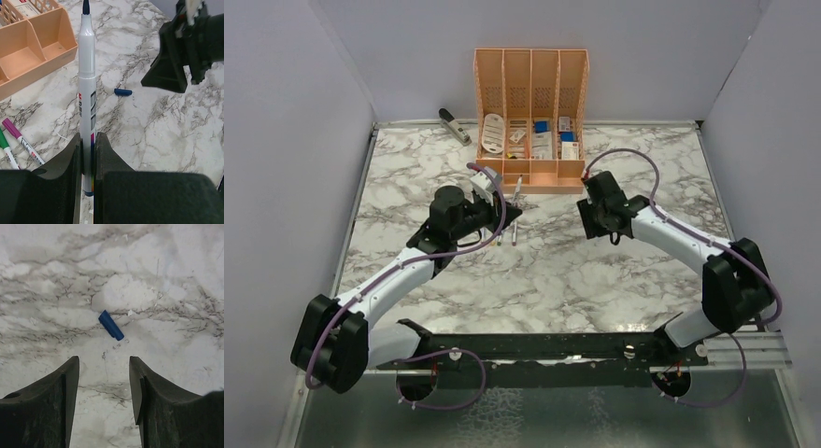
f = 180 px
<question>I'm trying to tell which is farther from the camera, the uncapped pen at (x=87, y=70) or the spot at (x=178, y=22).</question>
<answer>spot at (x=178, y=22)</answer>
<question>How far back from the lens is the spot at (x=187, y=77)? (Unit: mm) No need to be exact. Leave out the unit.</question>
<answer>537</answer>
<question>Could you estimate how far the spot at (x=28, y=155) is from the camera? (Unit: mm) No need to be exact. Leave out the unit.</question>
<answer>293</answer>
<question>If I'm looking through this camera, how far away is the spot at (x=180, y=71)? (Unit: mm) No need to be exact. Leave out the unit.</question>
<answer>257</answer>
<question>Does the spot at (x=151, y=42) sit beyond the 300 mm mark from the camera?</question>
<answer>Yep</answer>
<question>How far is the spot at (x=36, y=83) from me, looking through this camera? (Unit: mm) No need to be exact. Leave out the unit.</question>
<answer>356</answer>
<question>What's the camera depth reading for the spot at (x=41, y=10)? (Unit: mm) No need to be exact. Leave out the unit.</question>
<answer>391</answer>
